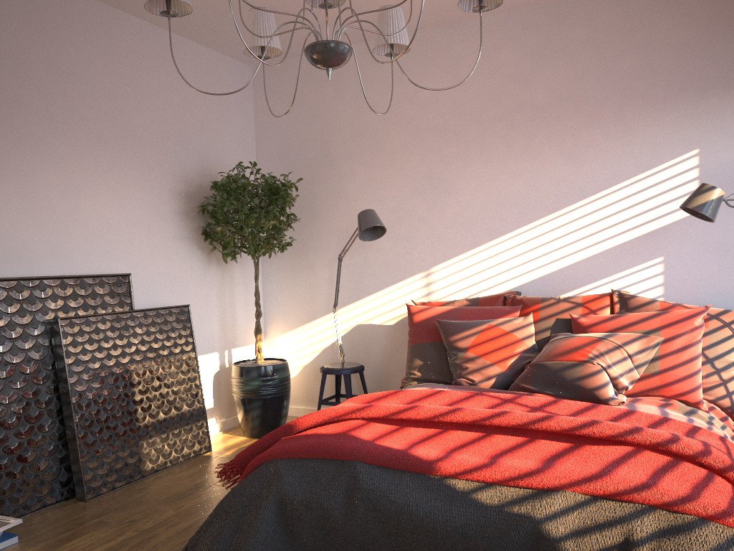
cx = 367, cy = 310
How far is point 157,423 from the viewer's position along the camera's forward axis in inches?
157

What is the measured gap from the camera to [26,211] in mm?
3473

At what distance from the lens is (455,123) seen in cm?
451

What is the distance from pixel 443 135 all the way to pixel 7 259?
290 centimetres

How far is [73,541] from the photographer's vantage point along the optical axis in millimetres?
2969

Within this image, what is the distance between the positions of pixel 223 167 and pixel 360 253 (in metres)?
1.26

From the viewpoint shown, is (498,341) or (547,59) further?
(547,59)

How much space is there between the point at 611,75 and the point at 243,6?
7.82ft

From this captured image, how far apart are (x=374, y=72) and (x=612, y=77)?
1.70m

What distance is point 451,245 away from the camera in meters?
4.60

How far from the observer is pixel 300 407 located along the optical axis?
5.30m

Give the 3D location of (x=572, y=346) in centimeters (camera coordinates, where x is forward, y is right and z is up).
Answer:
(337, 109, -19)

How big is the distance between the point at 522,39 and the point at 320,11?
1.36 meters

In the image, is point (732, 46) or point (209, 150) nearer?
point (732, 46)

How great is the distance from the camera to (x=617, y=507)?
6.79 ft

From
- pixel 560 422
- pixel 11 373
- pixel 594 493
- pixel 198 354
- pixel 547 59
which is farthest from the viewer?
pixel 198 354

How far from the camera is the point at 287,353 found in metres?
5.32

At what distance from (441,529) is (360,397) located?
106 centimetres

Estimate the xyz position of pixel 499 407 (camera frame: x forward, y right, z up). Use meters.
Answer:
(2.77, 0.58, -0.42)

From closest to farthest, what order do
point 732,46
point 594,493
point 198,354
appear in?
point 594,493 → point 732,46 → point 198,354

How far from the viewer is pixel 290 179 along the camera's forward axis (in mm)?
5170

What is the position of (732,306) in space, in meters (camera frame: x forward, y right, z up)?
(3.82, 2.20, 0.02)

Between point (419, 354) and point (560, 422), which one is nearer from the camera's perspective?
point (560, 422)
